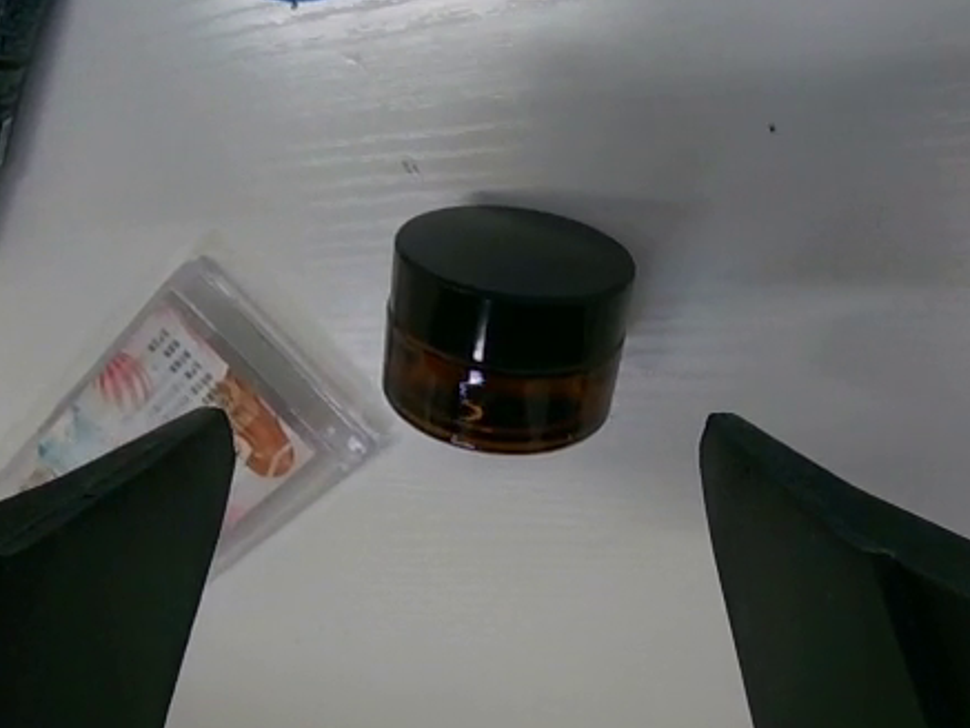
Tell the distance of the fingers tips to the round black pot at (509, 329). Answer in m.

0.020

